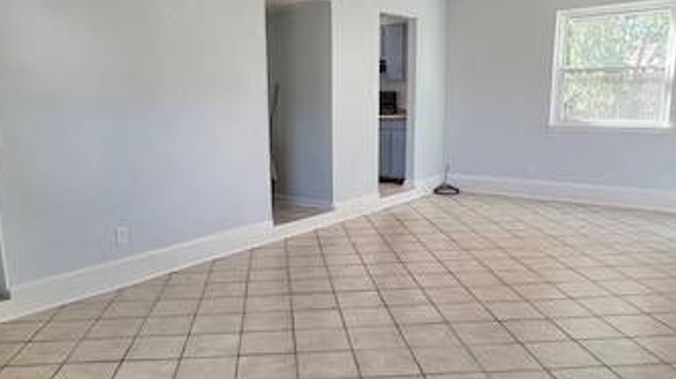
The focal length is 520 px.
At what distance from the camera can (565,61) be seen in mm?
5612

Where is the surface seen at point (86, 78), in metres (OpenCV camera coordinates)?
(-1.55, -0.69, 3.29)

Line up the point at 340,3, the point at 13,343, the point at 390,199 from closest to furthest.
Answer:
the point at 13,343
the point at 340,3
the point at 390,199

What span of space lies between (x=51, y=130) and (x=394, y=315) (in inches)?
90.6

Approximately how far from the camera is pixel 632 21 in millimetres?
5140

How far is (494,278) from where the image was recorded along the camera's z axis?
3.56 m

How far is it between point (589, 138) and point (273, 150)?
3.45 m

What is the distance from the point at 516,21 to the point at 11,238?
524 cm

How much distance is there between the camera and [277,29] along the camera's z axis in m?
5.40

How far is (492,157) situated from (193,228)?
3.80 meters

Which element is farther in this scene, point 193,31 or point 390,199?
point 390,199

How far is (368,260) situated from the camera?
13.2ft

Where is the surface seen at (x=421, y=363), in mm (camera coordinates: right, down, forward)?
(401, 825, 2483)

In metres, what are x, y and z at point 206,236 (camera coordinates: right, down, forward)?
(-1.00, 0.35, 4.08)

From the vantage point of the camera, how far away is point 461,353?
2.57 metres

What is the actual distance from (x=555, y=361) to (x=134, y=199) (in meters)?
2.79

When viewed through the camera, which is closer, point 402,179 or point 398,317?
point 398,317

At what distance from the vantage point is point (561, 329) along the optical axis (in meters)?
2.78

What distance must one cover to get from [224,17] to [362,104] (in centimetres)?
182

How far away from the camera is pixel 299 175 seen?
5526mm

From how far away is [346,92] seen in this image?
16.9ft

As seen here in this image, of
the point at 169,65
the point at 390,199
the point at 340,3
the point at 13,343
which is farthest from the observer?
the point at 390,199

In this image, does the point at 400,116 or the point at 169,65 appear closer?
the point at 169,65
